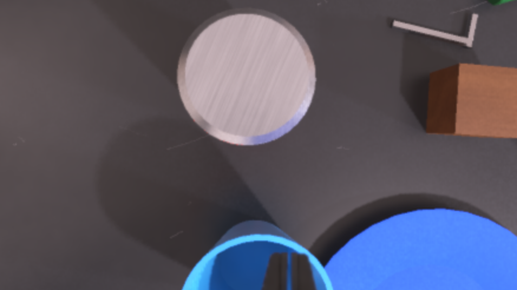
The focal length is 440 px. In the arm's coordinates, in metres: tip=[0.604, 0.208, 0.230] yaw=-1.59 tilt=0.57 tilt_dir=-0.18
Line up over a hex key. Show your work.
Hex key: at (439, 34)
Going straight down, the gripper lands at: (260, 176)
Gap right in the picture ~ 0.136 m
Gap up in the picture ~ 0.110 m
Picture right, in the arm's axes = (cos(yaw), sin(yaw)) = (cos(-1.59), sin(-1.59)) = (-0.019, -1.000)
Picture up, in the arm's axes = (-sin(yaw), cos(yaw)) = (1.000, -0.019)
Move = gap right * picture right + gap up * picture up = 0.136 * (-0.019, -1.000) + 0.110 * (1.000, -0.019) = (0.107, -0.138) m
Goal = tip + move = (0.604, 0.208) + (0.107, -0.138) = (0.711, 0.070) m
Length of the move = sqrt(0.107**2 + (-0.138)**2) = 0.175 m
Already lined up (within 0.02 m)? 0.175 >= 0.02, so no
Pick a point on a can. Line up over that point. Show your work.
Can: at (246, 76)
Going straight down, the gripper lands at: (260, 176)
Gap right in the picture ~ -0.012 m
Gap up in the picture ~ 0.060 m
Picture right, in the arm's axes = (cos(yaw), sin(yaw)) = (cos(-1.59), sin(-1.59)) = (-0.019, -1.000)
Picture up, in the arm's axes = (-sin(yaw), cos(yaw)) = (1.000, -0.019)
Move = gap right * picture right + gap up * picture up = -0.012 * (-0.019, -1.000) + 0.060 * (1.000, -0.019) = (0.060, 0.011) m
Goal = tip + move = (0.604, 0.208) + (0.060, 0.011) = (0.664, 0.219) m
Length of the move = sqrt(0.060**2 + 0.011**2) = 0.061 m
Already lined up (within 0.02 m)? 0.061 >= 0.02, so no
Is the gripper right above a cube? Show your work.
Cube: at (476, 101)
Going straight down, the gripper lands at: (260, 176)
Gap right in the picture ~ 0.143 m
Gap up in the picture ~ 0.056 m
Picture right, in the arm's axes = (cos(yaw), sin(yaw)) = (cos(-1.59), sin(-1.59)) = (-0.019, -1.000)
Picture up, in the arm's axes = (-sin(yaw), cos(yaw)) = (1.000, -0.019)
Move = gap right * picture right + gap up * picture up = 0.143 * (-0.019, -1.000) + 0.056 * (1.000, -0.019) = (0.053, -0.144) m
Goal = tip + move = (0.604, 0.208) + (0.053, -0.144) = (0.657, 0.064) m
Length of the move = sqrt(0.053**2 + (-0.144)**2) = 0.153 m
Lined up (within 0.02 m)? 0.153 >= 0.02, so no
